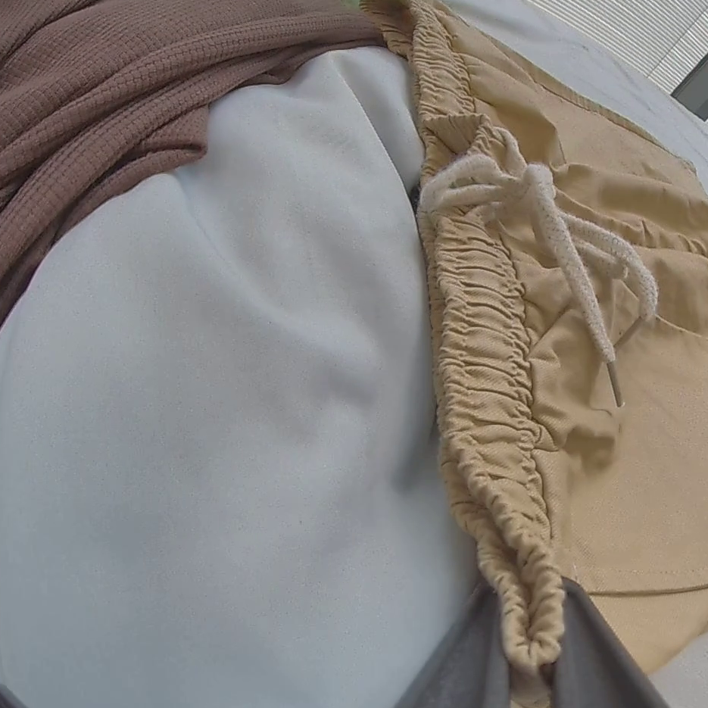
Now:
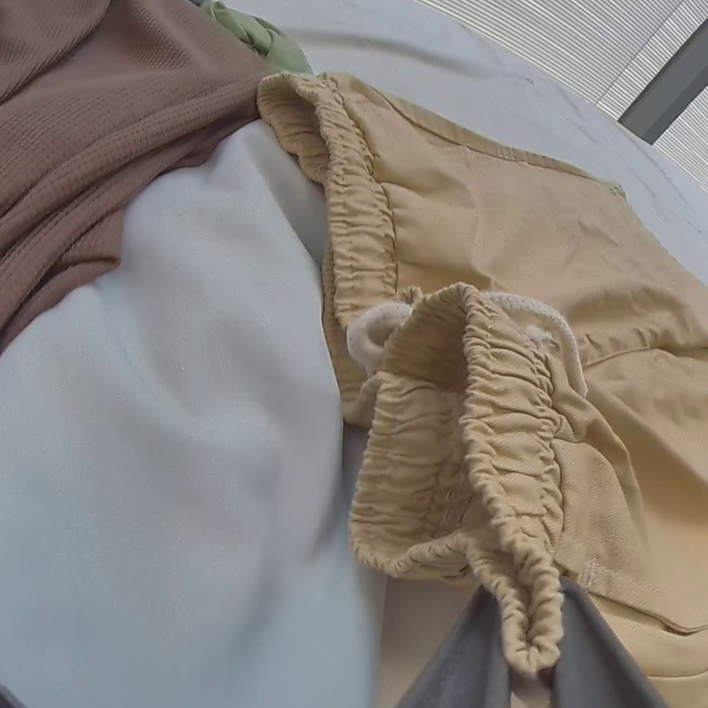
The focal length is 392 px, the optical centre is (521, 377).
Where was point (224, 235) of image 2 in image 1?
[317, 139]
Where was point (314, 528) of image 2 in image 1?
[407, 446]
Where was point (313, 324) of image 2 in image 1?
[407, 241]
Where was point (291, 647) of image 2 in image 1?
[381, 576]
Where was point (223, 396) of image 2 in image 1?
[315, 293]
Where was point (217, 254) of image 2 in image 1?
[311, 156]
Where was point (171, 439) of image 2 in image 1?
[257, 331]
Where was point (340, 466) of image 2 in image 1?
[434, 384]
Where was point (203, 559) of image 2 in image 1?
[286, 467]
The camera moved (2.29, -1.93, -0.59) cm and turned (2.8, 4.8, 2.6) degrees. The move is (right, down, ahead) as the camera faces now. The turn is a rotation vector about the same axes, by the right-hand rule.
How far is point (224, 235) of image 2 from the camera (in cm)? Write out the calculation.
In image 1: (317, 139)
Lens distortion: too large to triangulate
Depth by eye ~ 10.7 cm
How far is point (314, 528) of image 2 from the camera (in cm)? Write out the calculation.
In image 1: (407, 446)
Lens distortion: too large to triangulate
Depth by eye ~ 10.0 cm
